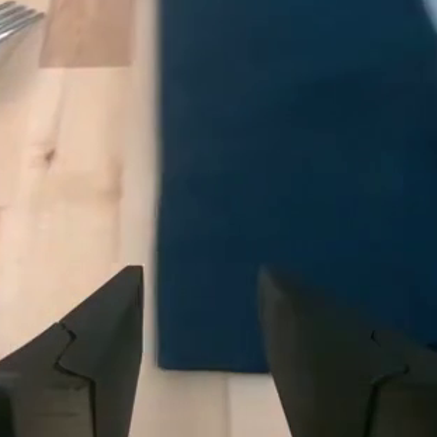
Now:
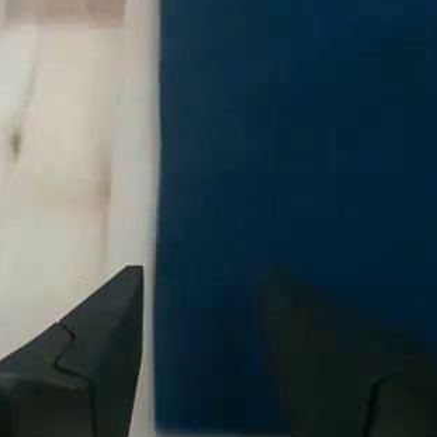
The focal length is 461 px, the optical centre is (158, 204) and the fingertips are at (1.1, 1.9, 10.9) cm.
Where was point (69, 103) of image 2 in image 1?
[90, 125]
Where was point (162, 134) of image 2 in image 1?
[161, 147]
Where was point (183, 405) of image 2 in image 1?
[178, 348]
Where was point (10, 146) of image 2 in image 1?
[45, 158]
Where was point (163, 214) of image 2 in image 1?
[162, 209]
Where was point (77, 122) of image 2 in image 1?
[96, 140]
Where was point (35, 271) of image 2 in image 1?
[65, 253]
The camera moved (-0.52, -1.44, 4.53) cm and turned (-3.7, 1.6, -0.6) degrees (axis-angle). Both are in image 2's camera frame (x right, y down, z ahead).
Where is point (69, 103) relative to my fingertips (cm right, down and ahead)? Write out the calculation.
In image 1: (90, 125)
Lens distortion: small
With the camera's turn undone = (90, 125) rotated by (3.7, -1.6, 0.6) degrees = (77, 93)
Parallax in y = 93 - 103 = -10 px
Pixels from centre = 93 - 204 = -111 px
Depth = (focal length × move down - pixels from centre × move ahead) / parallax = (461 × (-1.44) - (-111) × 4.53) / (-10) = (-663.84 - (-502.83)) / (-10) = -161.01 / (-10) = 16.1 cm
Right of the camera = (x - centre x) × depth / focal length = (69 - 158) × 16.1 / 461 = -3.1 cm
Down from the camera = (y - centre y) × depth / focal length = (103 - 204) × 16.1 / 461 = -3.5 cm
From the fingertips = (right, down, depth) - fingertips = (-3.1, -3.5, 16.1) - (1.1, 1.9, 10.9) = (-4.2, -5.4, 5.2) cm
Would the fingertips close on that exact spot? no
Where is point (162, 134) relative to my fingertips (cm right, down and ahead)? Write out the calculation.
In image 1: (161, 147)
Lens distortion: small
With the camera's turn undone = (161, 147) rotated by (3.7, -1.6, 0.6) degrees = (149, 116)
Parallax in y = 116 - 134 = -18 px
Pixels from centre = 116 - 204 = -88 px
Depth = (focal length × move down - pixels from centre × move ahead) / parallax = (461 × (-1.44) - (-88) × 4.53) / (-18) = (-663.84 - (-398.64)) / (-18) = -265.2 / (-18) = 14.7 cm
Right of the camera = (x - centre x) × depth / focal length = (162 - 158) × 14.7 / 461 = 0.1 cm
Down from the camera = (y - centre y) × depth / focal length = (134 - 204) × 14.7 / 461 = -2.2 cm
From the fingertips = (right, down, depth) - fingertips = (0.1, -2.2, 14.7) - (1.1, 1.9, 10.9) = (-1.0, -4.1, 3.8) cm
Would the fingertips close on that exact spot? no
